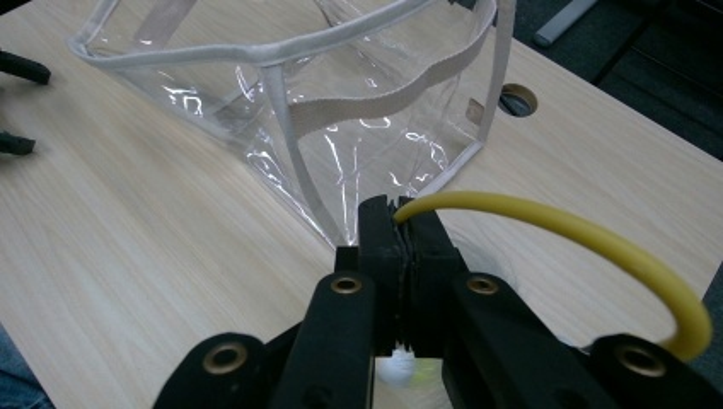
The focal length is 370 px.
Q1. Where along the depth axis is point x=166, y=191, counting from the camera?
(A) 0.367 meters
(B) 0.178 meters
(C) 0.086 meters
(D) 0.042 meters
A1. (A)

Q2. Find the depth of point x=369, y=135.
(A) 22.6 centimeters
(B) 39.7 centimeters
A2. (B)

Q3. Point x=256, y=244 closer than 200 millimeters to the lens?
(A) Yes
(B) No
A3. (B)

